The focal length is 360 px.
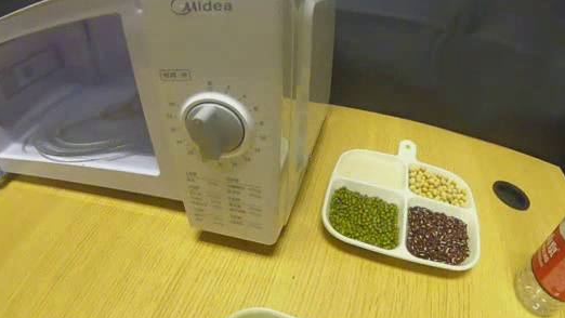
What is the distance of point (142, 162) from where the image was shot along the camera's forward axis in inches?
12.37

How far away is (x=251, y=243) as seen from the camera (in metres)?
0.293

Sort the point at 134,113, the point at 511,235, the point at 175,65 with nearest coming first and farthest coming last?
the point at 175,65, the point at 511,235, the point at 134,113

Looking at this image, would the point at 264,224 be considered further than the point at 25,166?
No

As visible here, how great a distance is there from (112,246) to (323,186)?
225 mm

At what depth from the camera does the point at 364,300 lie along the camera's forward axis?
24.7 centimetres

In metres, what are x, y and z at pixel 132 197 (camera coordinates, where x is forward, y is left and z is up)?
(0.347, 0.161, -0.041)

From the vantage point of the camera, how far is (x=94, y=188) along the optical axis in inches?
14.18

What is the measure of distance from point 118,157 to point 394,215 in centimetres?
28.2

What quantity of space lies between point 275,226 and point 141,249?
12.9 centimetres

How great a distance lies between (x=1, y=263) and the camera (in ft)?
0.834

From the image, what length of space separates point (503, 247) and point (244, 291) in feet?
0.902

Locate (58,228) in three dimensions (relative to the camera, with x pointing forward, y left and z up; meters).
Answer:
(0.301, 0.233, -0.069)

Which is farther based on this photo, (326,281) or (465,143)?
(465,143)

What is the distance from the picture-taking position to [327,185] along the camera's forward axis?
343 millimetres

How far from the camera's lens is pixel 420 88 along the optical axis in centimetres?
47.1

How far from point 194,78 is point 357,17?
0.347m

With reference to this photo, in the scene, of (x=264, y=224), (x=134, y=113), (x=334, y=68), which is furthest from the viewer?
(x=334, y=68)

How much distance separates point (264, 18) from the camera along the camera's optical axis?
161 mm

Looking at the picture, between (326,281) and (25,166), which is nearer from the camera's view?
(326,281)

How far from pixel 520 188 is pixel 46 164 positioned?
0.596 metres

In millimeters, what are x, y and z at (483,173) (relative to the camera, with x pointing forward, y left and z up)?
(411, -269, -2)

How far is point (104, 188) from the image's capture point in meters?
0.359
